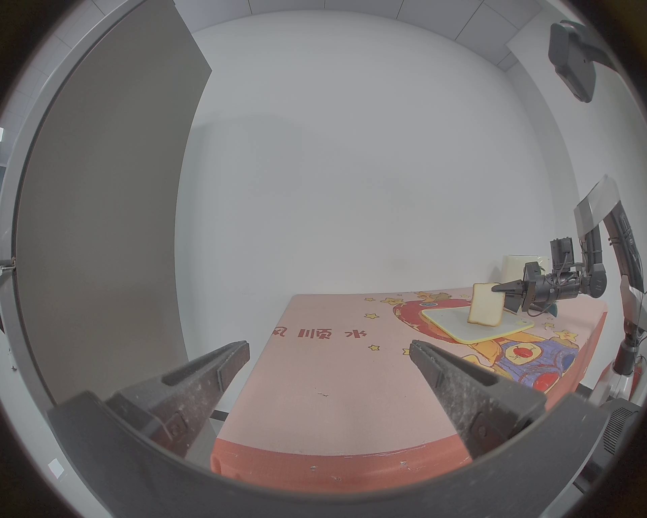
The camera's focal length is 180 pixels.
**The board at pixel x=464, y=329: more than 20 centimetres from the lens or not? Return a boolean.**
true

**Depth of point x=379, y=371 from the viewer?**
about 21.6 centimetres

**Estimate how far from the lens point x=300, y=194 is.**
about 65.8 centimetres

**Give the depth of point x=343, y=261 relative to the camera.**
about 67.2 centimetres

**What's the straight distance from point x=329, y=173 over to the board at pixel x=464, y=329?**
about 66.9 centimetres

**How far into the scene is point x=227, y=187, counting from the camera?**
about 63.9 centimetres

